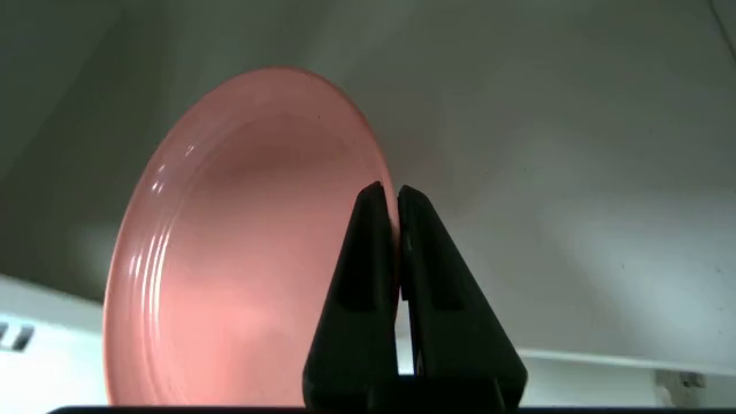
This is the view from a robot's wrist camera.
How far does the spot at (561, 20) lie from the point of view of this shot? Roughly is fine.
26 centimeters
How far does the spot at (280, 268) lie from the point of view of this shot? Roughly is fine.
16 centimeters
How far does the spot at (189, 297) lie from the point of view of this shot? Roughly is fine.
18 centimeters
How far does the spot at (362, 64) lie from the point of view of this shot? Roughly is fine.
31 centimeters
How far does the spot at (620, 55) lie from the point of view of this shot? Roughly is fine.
22 centimeters
